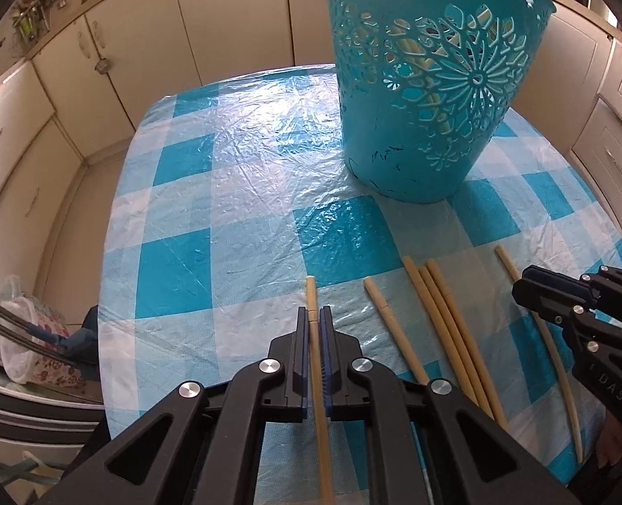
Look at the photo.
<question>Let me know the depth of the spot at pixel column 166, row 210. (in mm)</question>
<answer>around 167 mm</answer>
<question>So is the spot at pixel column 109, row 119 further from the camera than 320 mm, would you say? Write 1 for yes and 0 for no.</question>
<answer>1</answer>
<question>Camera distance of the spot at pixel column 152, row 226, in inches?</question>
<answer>around 6.3 in</answer>
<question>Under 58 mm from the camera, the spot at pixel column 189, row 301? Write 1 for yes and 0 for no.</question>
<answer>0</answer>
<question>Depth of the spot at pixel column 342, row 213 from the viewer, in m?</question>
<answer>around 0.161 m</answer>
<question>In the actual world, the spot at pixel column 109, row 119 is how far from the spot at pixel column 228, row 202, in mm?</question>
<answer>around 1135 mm</answer>
